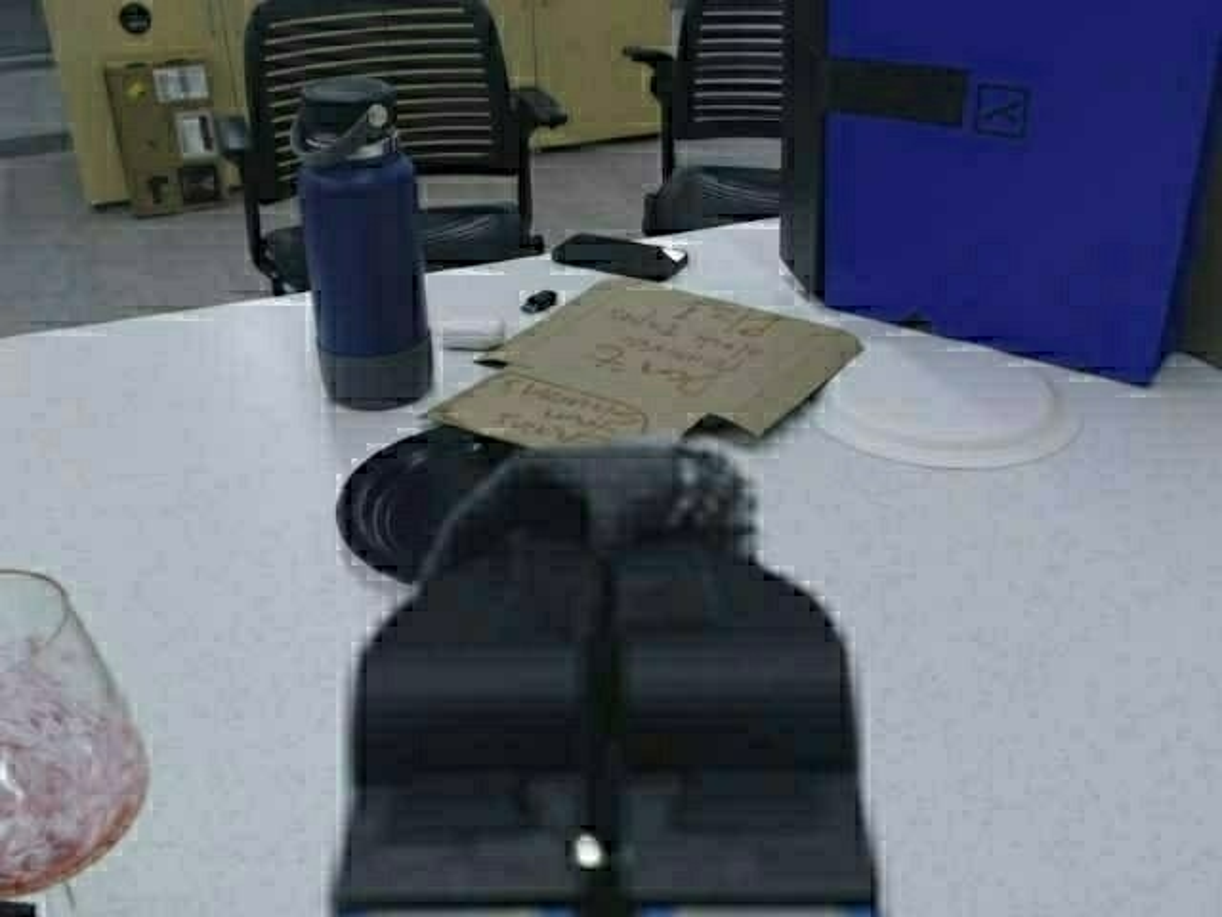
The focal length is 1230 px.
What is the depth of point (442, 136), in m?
2.077
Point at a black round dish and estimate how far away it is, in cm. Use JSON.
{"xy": [401, 495], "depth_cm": 82.4}
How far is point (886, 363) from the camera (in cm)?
98.8
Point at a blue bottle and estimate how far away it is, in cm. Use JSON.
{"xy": [354, 182], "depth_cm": 84.5}
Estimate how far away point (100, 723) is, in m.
0.395
